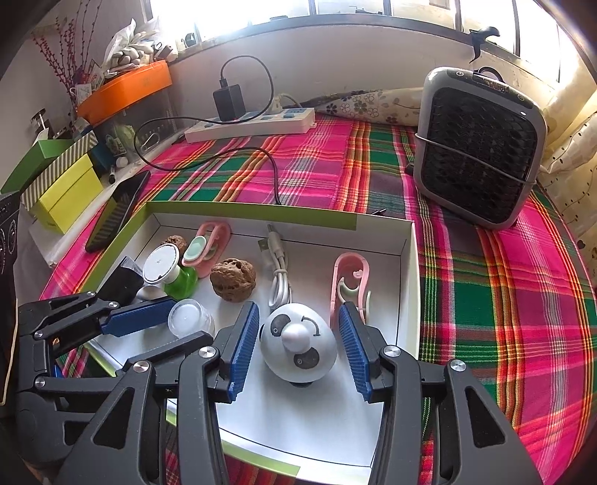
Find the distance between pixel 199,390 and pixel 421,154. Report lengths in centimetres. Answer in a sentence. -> It's about 21.9 cm.
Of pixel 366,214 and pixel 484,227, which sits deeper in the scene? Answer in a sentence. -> Pixel 484,227 lies farther out.
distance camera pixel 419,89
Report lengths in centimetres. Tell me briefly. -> About 25.8 cm from the camera.
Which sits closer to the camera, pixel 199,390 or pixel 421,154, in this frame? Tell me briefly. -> pixel 199,390
